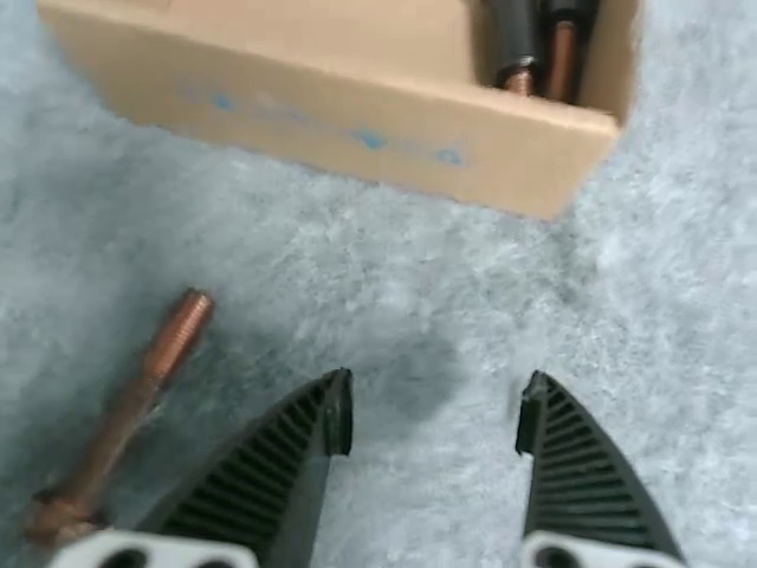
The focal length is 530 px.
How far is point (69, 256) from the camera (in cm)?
16.6
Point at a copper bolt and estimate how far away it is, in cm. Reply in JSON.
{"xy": [64, 517], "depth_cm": 13.4}
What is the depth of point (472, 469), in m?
0.149
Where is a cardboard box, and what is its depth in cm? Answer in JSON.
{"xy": [367, 89], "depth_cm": 13.3}
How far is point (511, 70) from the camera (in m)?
0.177
